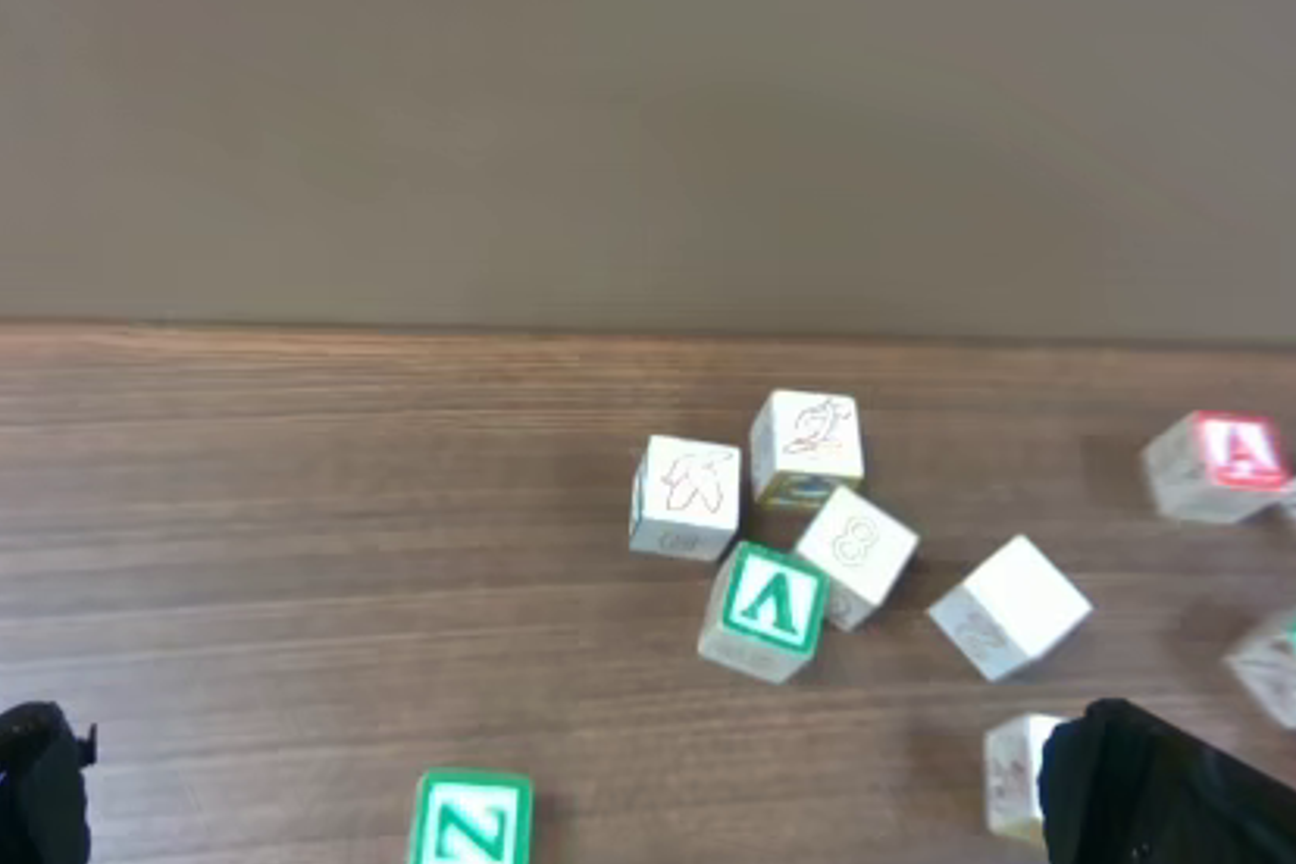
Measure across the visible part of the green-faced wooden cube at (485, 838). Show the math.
Real span ≈ 3.2 cm
Endpoints: (412, 832), (531, 842)
Apparent span = √((531 − 412)² + (842 − 832)²) = 119 px
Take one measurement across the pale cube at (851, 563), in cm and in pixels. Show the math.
Real span ≈ 3.2 cm
Endpoints: (805, 531), (890, 590)
Apparent span = √((890 − 805)² + (590 − 531)²) = 103 px
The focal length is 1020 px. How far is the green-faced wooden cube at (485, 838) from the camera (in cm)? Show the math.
Distance from the camera = focal length × real span / apparent span = 1020 × 3.2 / 119 = 27.4 cm
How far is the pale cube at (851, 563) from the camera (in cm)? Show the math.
Distance from the camera = focal length × real span / apparent span = 1020 × 3.2 / 103 = 31.7 cm
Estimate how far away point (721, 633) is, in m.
0.314
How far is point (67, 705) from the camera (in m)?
0.303
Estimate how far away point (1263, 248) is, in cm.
37.0
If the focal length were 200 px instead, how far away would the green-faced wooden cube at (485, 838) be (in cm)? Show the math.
Distance from the camera = focal length × real span / apparent span = 200 × 3.2 / 119 = 5.4 cm
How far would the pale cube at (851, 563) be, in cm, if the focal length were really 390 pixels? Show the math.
Distance from the camera = focal length × real span / apparent span = 390 × 3.2 / 103 = 12.1 cm
